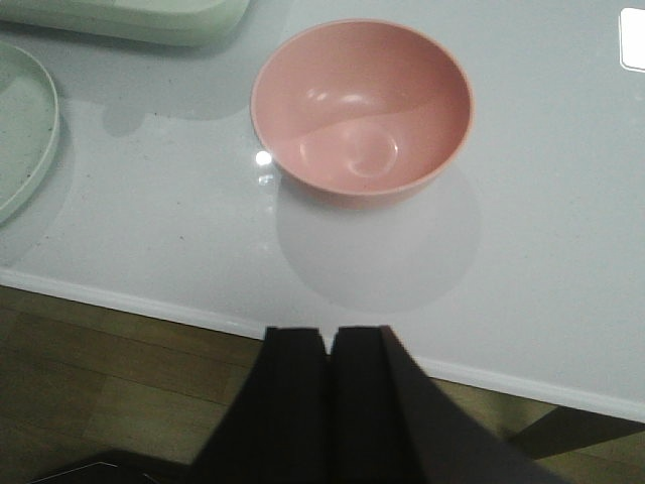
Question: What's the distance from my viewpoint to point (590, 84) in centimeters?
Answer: 37.8 cm

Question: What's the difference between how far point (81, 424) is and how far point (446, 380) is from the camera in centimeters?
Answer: 74.7 cm

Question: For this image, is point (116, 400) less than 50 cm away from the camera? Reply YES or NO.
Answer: NO

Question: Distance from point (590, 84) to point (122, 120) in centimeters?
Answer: 35.1 cm

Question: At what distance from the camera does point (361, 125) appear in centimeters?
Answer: 35.2 cm

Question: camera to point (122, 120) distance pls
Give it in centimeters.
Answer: 37.0 cm

